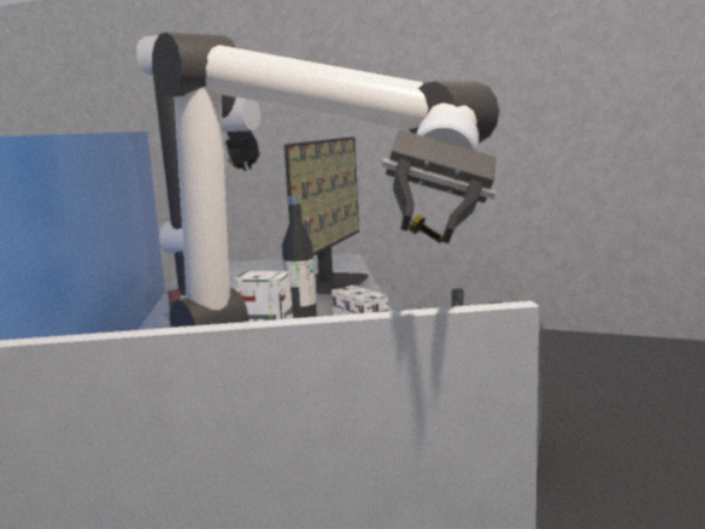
Query: Which is the more distant of the bottle at (299, 263) and the monitor at (325, 201)?
Result: the monitor
Query: Not the pixel distance, the real one: how far is the bottle at (299, 263) from the monitor at (325, 201)?
Result: The distance is about 0.36 m.
Query: What distance separates point (101, 246) from the camera?
Result: Estimated at 1.55 m.
